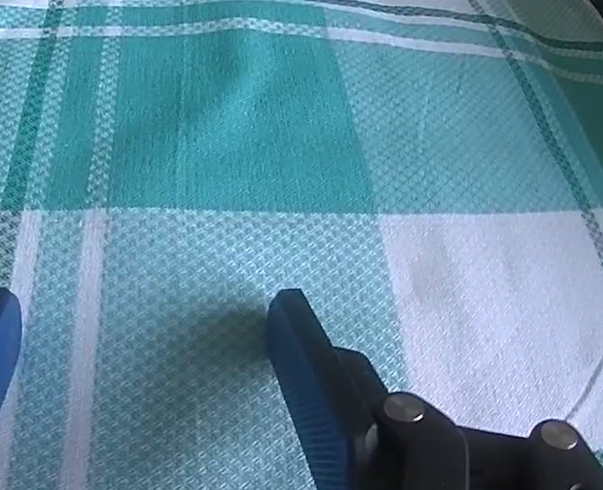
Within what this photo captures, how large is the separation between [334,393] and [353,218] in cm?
6.9

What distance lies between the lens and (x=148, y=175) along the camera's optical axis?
0.463 ft

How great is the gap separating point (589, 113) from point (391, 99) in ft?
0.317

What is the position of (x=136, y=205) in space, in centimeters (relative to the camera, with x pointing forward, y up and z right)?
(13.6, 1.0, -4.2)

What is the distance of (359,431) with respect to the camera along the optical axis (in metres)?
0.081

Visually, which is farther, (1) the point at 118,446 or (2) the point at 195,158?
(2) the point at 195,158

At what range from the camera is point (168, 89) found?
0.522 ft

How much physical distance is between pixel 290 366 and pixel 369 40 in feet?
0.430

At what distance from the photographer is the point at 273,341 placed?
0.121 m

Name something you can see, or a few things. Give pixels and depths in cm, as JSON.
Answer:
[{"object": "tablecloth", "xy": [242, 87], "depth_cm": 16.6}]

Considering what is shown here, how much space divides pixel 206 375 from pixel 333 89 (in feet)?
0.331

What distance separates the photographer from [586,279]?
0.525 feet

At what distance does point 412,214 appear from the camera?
0.513 feet

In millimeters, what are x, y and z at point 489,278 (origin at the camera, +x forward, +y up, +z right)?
(152, -11, 54)

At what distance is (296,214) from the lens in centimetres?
14.7

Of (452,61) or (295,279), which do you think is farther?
(452,61)

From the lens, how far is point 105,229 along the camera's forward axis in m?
0.131
